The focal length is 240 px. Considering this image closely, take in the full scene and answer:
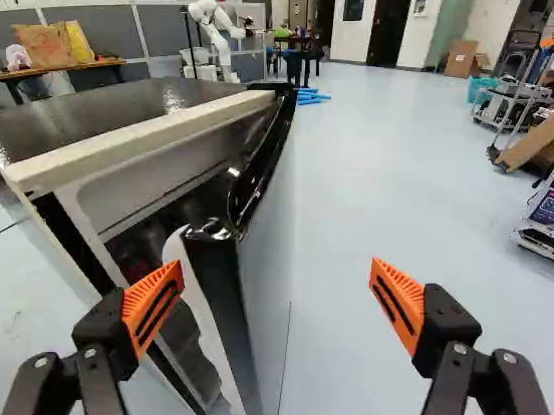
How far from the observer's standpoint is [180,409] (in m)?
0.679

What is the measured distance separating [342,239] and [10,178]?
1.210 meters

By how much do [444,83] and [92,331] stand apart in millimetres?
6311

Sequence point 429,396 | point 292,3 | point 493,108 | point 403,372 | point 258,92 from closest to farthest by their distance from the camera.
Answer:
1. point 429,396
2. point 258,92
3. point 403,372
4. point 493,108
5. point 292,3

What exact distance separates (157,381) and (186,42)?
3445mm

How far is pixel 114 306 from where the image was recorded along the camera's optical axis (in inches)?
4.89

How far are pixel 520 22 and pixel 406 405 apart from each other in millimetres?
6928

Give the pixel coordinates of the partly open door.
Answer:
[266,294]

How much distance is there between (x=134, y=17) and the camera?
8.115 feet

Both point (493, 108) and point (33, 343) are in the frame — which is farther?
point (493, 108)

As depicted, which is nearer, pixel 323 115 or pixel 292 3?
pixel 323 115

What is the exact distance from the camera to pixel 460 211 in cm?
145.3

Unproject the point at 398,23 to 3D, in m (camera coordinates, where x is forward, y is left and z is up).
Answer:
(5.745, -2.912, 4.401)

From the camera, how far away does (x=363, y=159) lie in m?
2.027

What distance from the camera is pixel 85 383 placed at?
0.292 ft

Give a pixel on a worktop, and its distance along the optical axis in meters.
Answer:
(97, 64), 2.097 meters

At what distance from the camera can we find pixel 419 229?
131.0 centimetres

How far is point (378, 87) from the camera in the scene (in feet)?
14.477

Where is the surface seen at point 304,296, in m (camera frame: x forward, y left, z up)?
(0.976, -0.114, -0.367)
